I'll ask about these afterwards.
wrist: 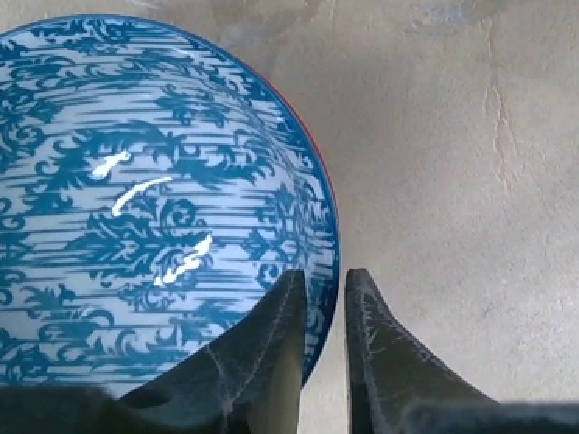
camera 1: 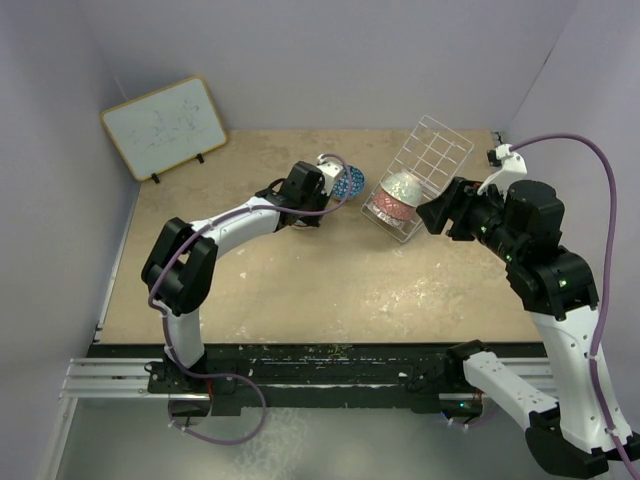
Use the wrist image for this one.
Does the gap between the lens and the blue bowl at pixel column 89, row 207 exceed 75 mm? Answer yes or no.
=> Yes.
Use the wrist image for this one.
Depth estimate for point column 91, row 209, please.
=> Approx. 181 mm.
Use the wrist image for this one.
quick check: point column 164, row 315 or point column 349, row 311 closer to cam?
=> Point column 349, row 311.
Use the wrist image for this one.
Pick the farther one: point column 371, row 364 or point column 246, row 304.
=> Point column 246, row 304.
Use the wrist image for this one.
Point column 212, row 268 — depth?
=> Approx. 180 mm.
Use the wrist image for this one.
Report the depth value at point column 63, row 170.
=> Approx. 179 mm.
